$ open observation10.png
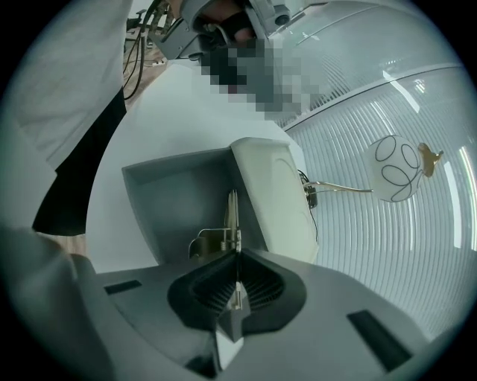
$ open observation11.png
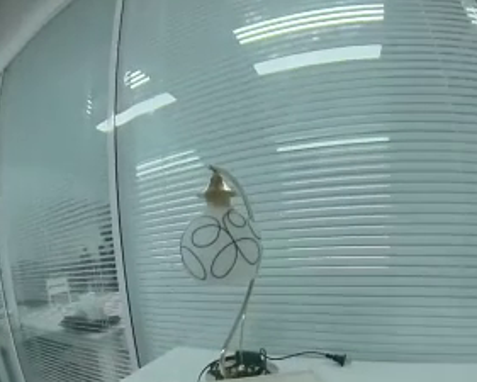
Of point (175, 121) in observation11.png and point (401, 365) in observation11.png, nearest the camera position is point (401, 365) in observation11.png.
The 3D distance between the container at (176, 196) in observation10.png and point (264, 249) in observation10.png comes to 5.4 inches.
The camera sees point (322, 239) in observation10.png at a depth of 14.7 inches.
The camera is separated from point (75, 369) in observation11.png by 33.5 inches.
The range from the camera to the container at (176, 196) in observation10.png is 5.4 inches.
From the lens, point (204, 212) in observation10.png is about 6.2 inches away.
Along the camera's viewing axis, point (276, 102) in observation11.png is 26.3 inches out.
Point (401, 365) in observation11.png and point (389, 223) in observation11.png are 12.5 inches apart.
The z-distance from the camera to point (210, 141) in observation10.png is 7.7 inches.
